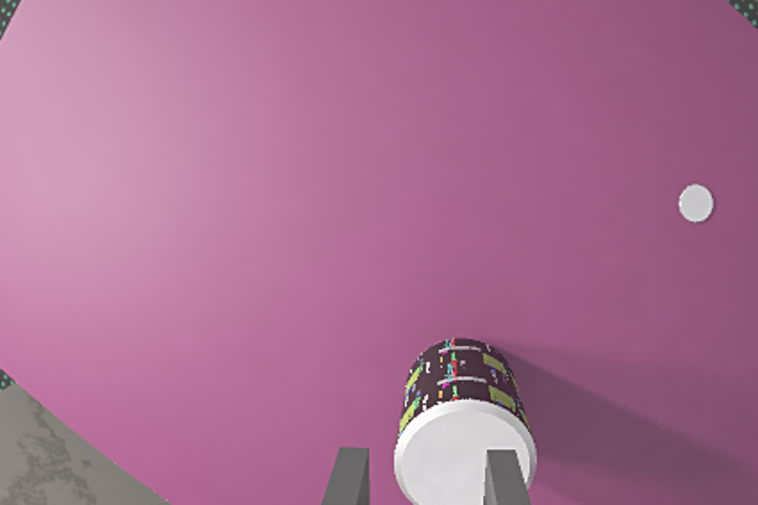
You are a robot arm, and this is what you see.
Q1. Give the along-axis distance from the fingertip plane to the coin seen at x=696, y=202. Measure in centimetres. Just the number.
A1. 22.2

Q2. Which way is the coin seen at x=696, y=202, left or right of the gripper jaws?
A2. right

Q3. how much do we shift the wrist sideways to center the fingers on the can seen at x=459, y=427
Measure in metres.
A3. 0.015 right

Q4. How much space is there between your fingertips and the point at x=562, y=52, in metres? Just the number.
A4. 0.288

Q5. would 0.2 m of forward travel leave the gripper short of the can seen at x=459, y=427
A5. no

